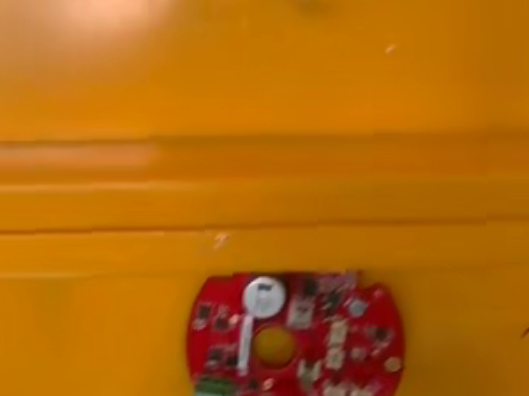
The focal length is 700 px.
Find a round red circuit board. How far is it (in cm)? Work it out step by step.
Location: (346, 351)
Edges: (189, 366), (402, 366)
Span in pixels = 402 - 189 = 213 px
Actual span ≈ 8.9 cm
Distance from the camera = focal length × actual span / span in pixels = 700 × 8.9 / 213 = 29.2 cm
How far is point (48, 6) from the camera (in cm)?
25.4
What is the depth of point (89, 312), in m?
0.292
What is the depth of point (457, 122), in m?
0.271
